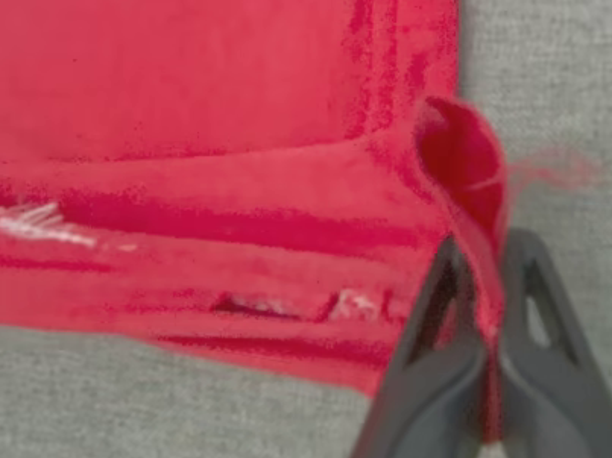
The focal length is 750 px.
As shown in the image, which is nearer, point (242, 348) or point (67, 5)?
point (242, 348)

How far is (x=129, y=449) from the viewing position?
0.496 feet

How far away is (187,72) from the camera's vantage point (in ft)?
0.518

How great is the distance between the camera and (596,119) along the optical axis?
0.121m

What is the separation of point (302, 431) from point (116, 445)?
0.039m

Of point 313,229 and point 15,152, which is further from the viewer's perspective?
point 15,152

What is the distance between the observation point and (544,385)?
0.239 ft

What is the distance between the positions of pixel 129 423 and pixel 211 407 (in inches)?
0.70

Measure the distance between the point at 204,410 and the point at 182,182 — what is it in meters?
0.043

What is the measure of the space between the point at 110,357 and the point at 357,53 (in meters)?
0.075

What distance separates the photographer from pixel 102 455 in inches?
6.05

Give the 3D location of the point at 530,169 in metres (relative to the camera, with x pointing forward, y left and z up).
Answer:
(0.124, -0.039, 0.010)

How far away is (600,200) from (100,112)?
0.104 metres

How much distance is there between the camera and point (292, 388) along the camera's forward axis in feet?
0.452

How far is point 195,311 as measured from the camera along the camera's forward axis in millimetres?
146

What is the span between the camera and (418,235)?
0.406 feet

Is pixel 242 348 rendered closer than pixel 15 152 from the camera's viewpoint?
Yes

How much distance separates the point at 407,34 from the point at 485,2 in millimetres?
16

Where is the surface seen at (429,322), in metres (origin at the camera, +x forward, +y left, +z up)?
(0.088, -0.015, -0.011)

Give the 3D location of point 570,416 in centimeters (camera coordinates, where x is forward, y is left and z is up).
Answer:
(6.9, -2.5, -1.8)

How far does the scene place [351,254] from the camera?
133 mm
